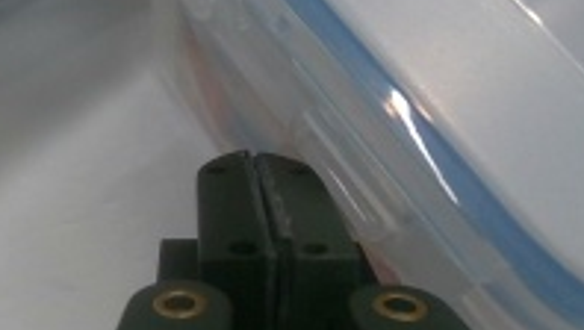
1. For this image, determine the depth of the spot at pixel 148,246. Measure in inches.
5.4 in
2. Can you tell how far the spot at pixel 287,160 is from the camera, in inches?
4.9 in
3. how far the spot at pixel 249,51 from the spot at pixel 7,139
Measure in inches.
2.4 in
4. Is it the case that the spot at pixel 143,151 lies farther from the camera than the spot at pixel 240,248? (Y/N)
Y
